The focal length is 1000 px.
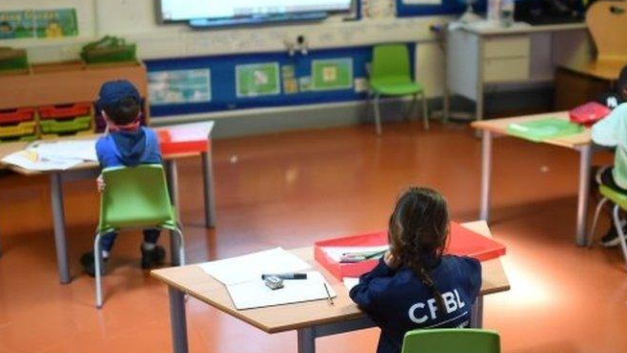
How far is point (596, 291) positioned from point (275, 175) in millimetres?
2690

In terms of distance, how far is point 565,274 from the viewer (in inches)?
199

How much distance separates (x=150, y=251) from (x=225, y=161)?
2.05 metres

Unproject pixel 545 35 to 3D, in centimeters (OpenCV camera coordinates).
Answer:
(194, -118, 832)

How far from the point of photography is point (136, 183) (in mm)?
4734

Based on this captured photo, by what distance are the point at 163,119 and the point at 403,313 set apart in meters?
5.01

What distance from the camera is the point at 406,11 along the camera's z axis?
812 centimetres

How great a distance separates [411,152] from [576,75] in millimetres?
1693

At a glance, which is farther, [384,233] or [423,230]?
[384,233]

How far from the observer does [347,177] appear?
677cm

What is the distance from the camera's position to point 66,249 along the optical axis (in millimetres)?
5109

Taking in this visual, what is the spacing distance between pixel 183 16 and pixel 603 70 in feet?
10.6

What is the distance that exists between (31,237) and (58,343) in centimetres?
145

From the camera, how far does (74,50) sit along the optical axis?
23.8 feet

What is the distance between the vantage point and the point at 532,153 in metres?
7.19

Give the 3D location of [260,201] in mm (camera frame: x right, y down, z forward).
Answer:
(-335, 161, 6338)

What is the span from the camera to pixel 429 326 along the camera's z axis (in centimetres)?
295

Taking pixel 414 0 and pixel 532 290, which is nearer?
pixel 532 290

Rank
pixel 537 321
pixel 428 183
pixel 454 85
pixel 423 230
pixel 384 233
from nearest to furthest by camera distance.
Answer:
pixel 423 230 < pixel 384 233 < pixel 537 321 < pixel 428 183 < pixel 454 85

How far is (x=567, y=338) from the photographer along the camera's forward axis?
435 cm

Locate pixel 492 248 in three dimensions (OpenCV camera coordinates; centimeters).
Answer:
(63, 25, 349)

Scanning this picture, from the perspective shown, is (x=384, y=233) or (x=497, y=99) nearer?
(x=384, y=233)

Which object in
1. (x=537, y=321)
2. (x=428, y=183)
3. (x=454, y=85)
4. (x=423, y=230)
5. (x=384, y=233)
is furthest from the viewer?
(x=454, y=85)
